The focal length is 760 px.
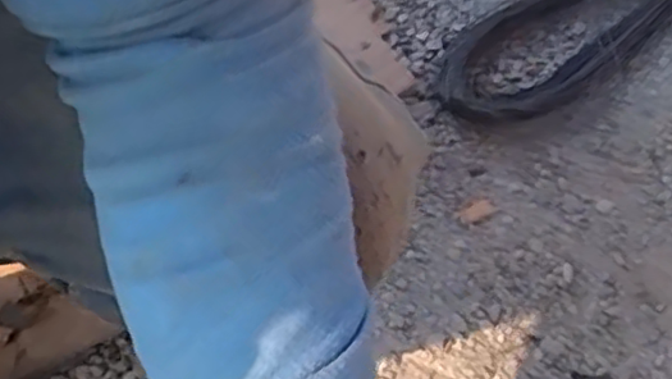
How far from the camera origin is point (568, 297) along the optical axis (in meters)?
0.542

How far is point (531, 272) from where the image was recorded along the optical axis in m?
0.551

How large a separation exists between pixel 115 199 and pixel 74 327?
356mm

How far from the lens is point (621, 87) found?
0.606 m

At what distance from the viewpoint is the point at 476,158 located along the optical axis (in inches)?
23.35

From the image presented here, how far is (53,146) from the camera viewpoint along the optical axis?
300 mm

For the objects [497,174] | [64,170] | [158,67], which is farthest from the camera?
[497,174]

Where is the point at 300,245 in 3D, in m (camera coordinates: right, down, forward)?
(-0.011, 0.017, 0.237)

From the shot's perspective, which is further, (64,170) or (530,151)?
(530,151)

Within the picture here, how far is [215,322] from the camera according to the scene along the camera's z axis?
0.232 m

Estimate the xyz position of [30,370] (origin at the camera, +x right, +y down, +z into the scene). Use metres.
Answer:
(-0.215, 0.128, 0.551)

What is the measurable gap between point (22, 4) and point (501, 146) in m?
0.425

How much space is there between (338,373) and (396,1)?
1.565 ft

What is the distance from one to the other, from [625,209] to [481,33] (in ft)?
0.614

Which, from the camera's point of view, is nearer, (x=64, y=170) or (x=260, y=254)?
(x=260, y=254)

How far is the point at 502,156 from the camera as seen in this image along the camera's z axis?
1.940 feet

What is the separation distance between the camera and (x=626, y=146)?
58.7cm

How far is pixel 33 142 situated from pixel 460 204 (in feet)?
1.144

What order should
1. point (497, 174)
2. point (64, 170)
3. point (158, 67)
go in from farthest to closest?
1. point (497, 174)
2. point (64, 170)
3. point (158, 67)

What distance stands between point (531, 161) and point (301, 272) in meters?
0.390

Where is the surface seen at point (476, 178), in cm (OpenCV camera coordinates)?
(11.1, -0.9, 58.7)

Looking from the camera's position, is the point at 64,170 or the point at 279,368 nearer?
the point at 279,368

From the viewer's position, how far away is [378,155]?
0.313 m
